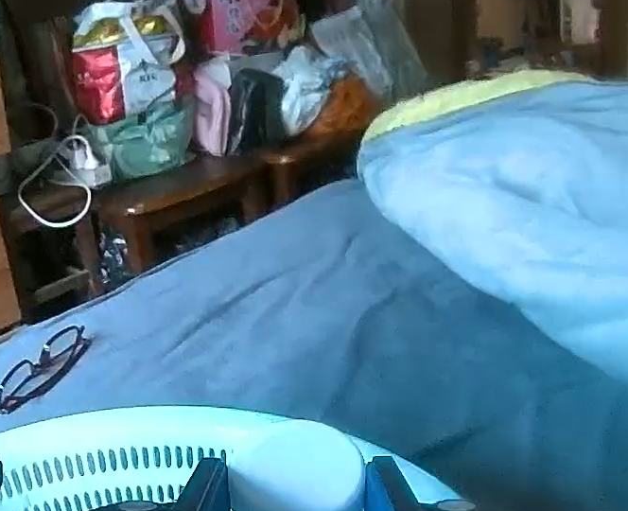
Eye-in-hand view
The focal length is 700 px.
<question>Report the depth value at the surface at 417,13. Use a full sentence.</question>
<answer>Seen from the camera, the surface at 417,13 lies at a depth of 224.4 cm.</answer>
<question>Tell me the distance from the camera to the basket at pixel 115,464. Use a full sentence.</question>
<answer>In camera coordinates, the basket at pixel 115,464 has a depth of 38.0 cm.</answer>
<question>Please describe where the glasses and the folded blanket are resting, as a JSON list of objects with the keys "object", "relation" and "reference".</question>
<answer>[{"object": "glasses", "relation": "on", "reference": "bed"}, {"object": "blanket", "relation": "on", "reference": "bed"}]</answer>
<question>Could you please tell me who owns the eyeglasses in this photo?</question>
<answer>I'm sorry, but the photo doesn't show who owns the eyeglasses.</answer>
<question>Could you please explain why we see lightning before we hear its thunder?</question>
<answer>Light travels much faster than sound, so the flash reaches us before the thunder does.</answer>
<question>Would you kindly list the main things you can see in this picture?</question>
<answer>I can see a pair of glasses, a bed with a blue-grey sheet, a light blue blanket with a yellow-green edge, a pale basket with slots, a round white object held by a gripper, wooden stools, a white cable and various bags.</answer>
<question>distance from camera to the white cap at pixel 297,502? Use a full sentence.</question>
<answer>The photo places the white cap at pixel 297,502 at a depth of 12.3 cm.</answer>
